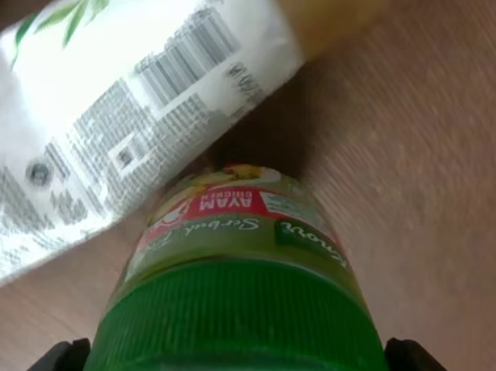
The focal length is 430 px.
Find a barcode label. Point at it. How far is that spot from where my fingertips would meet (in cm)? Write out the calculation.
Where the fingertips would meet: at (226, 368), depth ≈ 9.5 cm
Barcode label: at (202, 47), depth ≈ 10.7 cm
Forward = object depth - fingertip depth = 10.7 - 9.5 = 1.2 cm
Right of the fingertips ≈ -0.6 cm
Down from the fingertips ≈ -7.6 cm
Total distance = sqrt(forward^2 + right^2 + down^2) = sqrt(1.2^2 + (-0.6)^2 + (-7.6)^2) = 7.7 cm
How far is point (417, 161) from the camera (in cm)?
16.9
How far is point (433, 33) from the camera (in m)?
0.149
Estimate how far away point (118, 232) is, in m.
0.179
